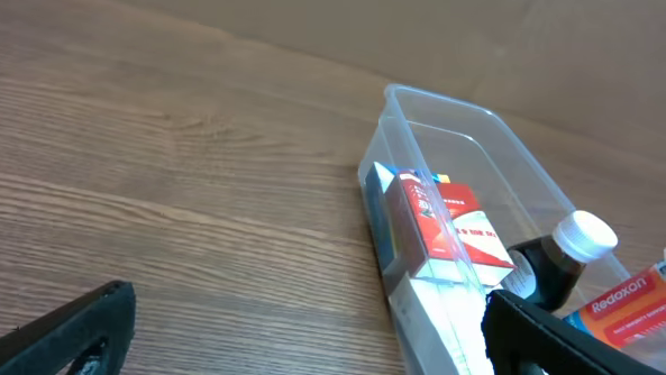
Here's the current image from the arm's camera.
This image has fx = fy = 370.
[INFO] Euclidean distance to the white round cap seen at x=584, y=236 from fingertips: 0.23 meters.
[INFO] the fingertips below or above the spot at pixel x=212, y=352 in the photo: Above.
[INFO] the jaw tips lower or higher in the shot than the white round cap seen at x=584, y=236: Lower.
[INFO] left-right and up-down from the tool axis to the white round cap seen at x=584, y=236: Right: 0.18 meters / down: 0.07 meters.
